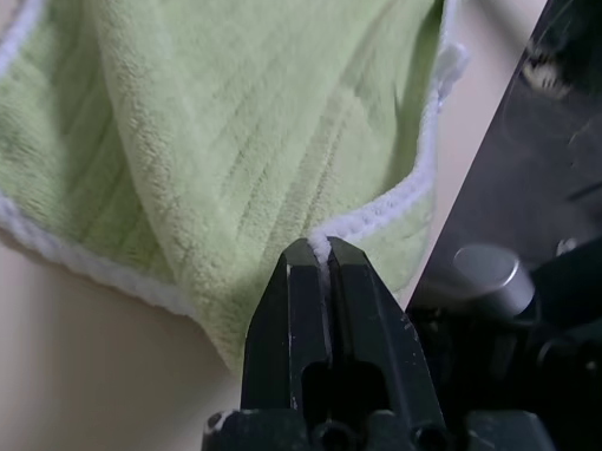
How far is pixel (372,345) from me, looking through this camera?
Estimated at 8.6 centimetres.
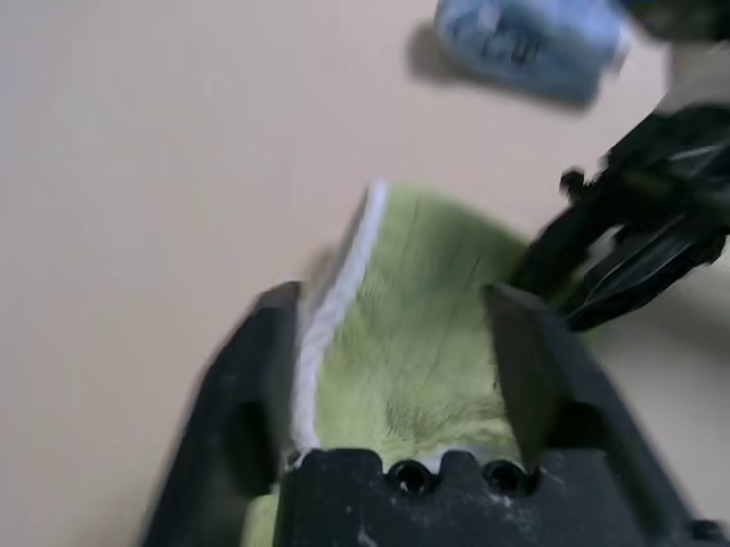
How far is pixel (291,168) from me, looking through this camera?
Estimated at 30.0 centimetres.
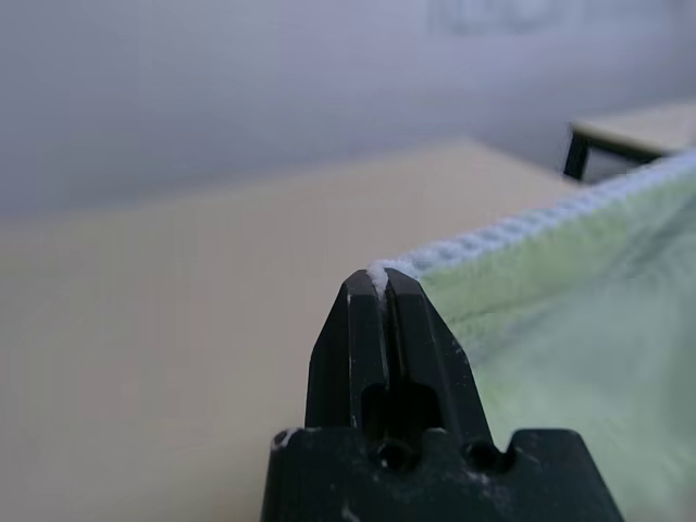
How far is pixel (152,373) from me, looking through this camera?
Estimated at 50.4 centimetres.
